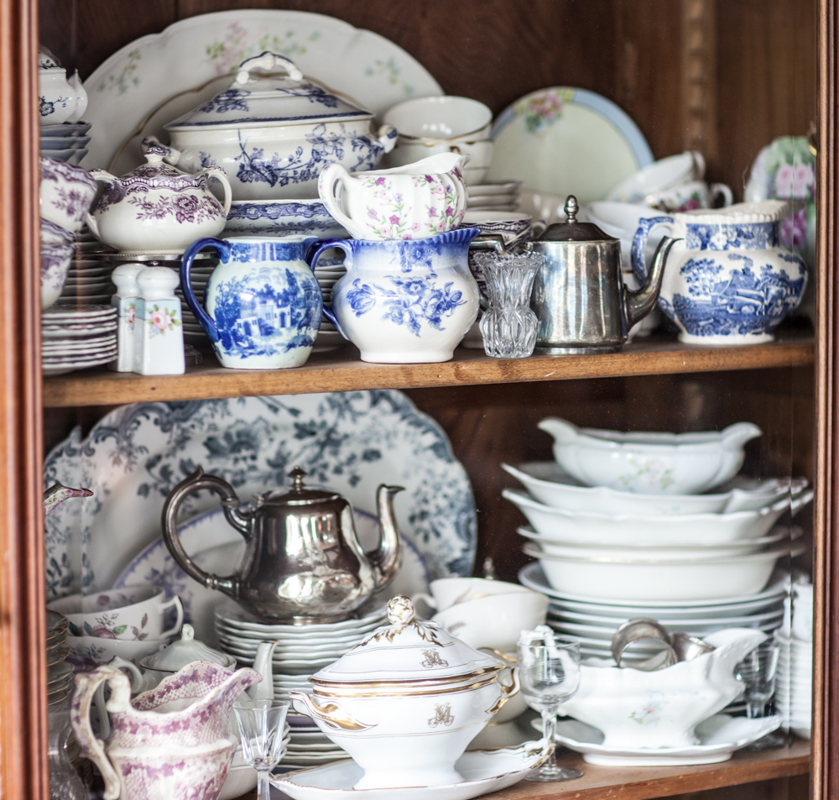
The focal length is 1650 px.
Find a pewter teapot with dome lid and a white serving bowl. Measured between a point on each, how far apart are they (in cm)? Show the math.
Pewter teapot with dome lid: at (294, 551), depth ≈ 162.9 cm
White serving bowl: at (617, 501), depth ≈ 172.7 cm
Gap in the image plane ≈ 33.4 cm
Depth gap = 172.7 − 162.9 = 9.8 cm
Straight-line distance = √(gap in the image plane² + depth gap²) = √(33.4² + 9.8²) = 34.8 cm
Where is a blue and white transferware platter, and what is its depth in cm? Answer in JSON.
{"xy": [252, 467], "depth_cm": 174.2}
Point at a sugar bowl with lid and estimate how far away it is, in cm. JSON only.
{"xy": [407, 700], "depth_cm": 150.2}
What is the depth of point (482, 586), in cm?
173.7
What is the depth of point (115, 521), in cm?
167.2
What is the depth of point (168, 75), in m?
1.652
